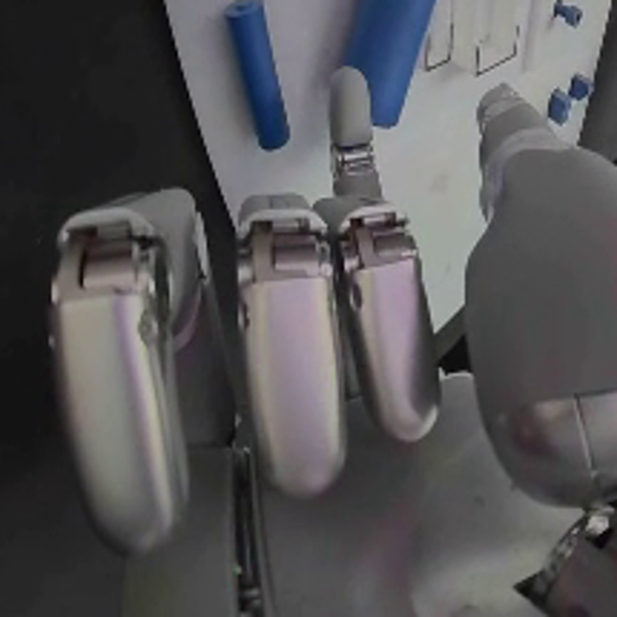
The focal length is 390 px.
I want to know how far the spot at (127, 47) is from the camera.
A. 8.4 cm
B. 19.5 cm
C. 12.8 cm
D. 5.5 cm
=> C
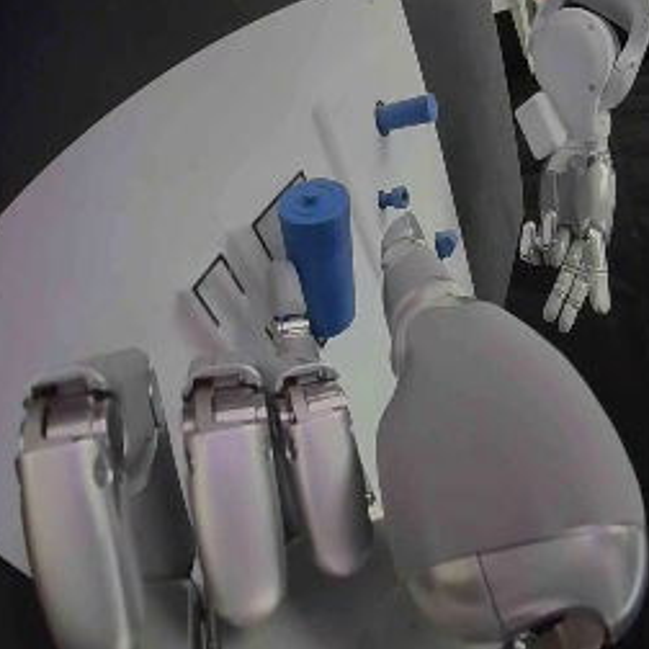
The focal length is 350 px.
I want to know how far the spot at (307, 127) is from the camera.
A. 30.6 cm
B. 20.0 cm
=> B
